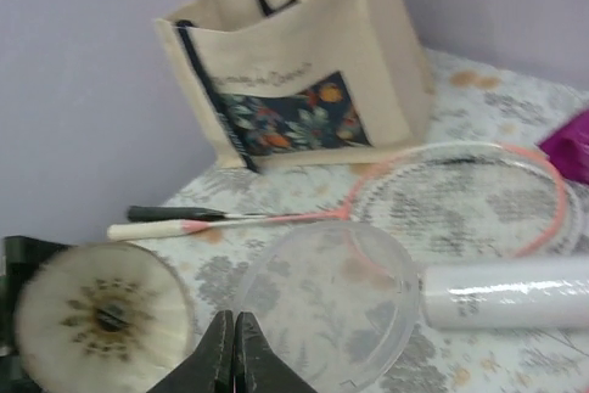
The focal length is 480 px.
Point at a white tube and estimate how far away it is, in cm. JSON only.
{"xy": [534, 292], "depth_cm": 41.4}
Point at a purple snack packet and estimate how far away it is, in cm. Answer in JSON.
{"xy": [583, 150], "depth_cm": 48.1}
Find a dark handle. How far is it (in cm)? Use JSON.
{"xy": [138, 213], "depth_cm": 82.5}
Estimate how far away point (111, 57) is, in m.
0.730
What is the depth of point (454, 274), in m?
0.452
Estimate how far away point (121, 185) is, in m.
0.851
